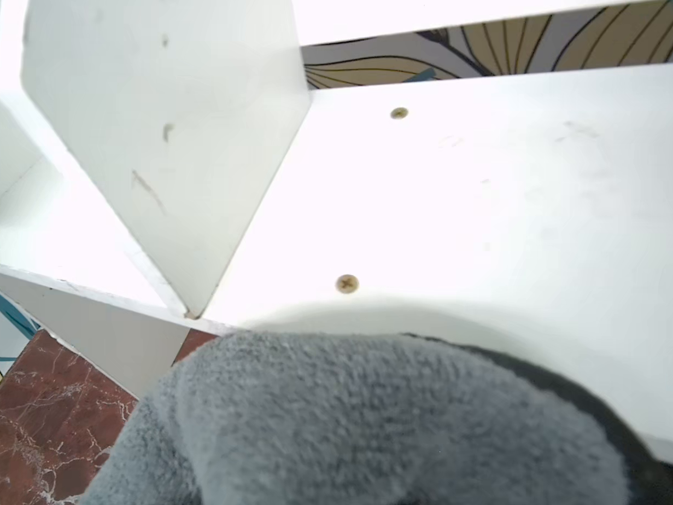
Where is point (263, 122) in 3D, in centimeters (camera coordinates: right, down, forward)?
(-3.3, -5.3, 16.2)

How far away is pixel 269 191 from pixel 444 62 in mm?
319

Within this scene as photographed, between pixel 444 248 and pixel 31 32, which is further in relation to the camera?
pixel 444 248

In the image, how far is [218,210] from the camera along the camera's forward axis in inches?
5.38

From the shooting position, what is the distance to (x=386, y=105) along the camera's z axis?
19.8 centimetres

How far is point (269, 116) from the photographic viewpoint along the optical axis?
0.17 meters

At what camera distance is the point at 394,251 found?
0.14m

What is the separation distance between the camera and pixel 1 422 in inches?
14.42

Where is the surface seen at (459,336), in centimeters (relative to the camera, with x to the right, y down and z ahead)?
(3.5, 2.4, 12.0)

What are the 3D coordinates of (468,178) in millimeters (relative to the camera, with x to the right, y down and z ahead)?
(49, -26, 160)

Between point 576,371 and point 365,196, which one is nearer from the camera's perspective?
point 576,371

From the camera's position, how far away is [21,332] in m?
0.48

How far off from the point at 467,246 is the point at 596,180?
50mm

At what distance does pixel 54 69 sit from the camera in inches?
2.92

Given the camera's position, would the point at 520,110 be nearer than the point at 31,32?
No

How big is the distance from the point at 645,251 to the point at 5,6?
0.591 ft

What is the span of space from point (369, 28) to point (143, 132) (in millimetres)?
121

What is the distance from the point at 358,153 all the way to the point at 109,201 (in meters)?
0.12

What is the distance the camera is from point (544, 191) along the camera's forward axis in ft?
0.50

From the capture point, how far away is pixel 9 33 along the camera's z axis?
0.223 ft

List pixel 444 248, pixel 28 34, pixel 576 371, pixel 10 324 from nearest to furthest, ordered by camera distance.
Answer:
1. pixel 28 34
2. pixel 576 371
3. pixel 444 248
4. pixel 10 324

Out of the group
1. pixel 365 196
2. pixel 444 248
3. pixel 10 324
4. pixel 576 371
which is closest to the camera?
pixel 576 371

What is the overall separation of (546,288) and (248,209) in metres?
0.11
